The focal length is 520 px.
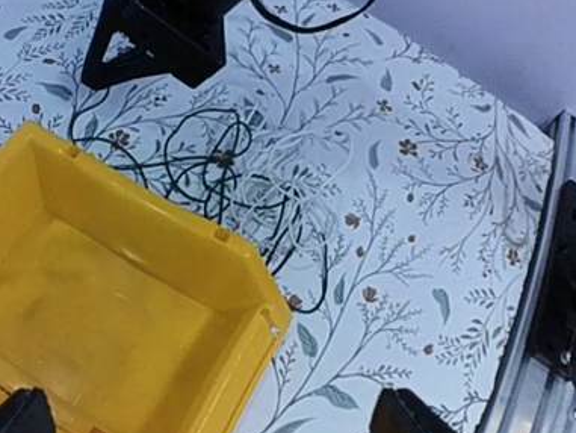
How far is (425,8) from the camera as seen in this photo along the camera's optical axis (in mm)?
540

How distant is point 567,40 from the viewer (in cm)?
48.3

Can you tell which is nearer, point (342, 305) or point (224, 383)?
point (224, 383)

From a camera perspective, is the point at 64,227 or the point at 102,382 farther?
the point at 64,227

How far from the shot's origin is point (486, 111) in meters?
0.490

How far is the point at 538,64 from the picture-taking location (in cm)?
51.9

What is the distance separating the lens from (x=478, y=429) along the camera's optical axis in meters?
0.324

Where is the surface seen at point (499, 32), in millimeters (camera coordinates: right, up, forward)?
(240, 194, 517)

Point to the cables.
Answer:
(216, 156)

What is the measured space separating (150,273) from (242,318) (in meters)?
0.065

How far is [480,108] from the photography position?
49.0 centimetres

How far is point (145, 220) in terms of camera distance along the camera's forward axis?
0.846 feet

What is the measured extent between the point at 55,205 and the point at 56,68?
13.8cm

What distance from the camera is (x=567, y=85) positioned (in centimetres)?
52.0

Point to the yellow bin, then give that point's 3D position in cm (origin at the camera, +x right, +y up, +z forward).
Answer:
(111, 300), at (-10.3, -5.1, 29.1)

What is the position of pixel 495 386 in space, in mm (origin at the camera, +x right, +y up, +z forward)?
(151, -124, 343)

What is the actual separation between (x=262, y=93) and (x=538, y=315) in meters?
0.287

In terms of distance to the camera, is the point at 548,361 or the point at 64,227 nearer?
the point at 64,227

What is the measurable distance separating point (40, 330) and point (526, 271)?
1.205 feet
